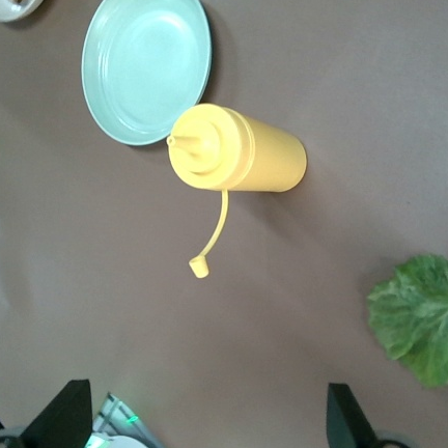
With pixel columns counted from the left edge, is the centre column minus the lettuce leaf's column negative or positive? negative
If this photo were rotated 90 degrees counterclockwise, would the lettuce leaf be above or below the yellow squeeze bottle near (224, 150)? above
